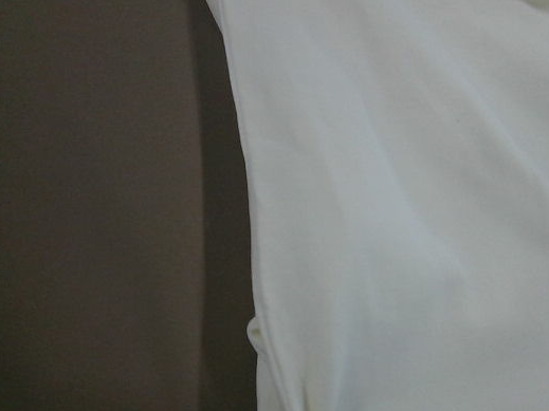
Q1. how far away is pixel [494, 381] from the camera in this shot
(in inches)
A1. Roughly 7.5 inches from the viewpoint.

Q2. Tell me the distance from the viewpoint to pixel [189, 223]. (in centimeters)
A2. 18.3 centimeters.

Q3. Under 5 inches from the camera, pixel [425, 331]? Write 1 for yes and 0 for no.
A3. 0

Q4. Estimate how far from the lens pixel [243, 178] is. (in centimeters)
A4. It's 19.3 centimeters away.

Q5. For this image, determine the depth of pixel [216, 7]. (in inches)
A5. It's roughly 8.4 inches from the lens.

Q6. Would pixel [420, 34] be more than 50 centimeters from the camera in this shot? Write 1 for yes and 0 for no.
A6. 0

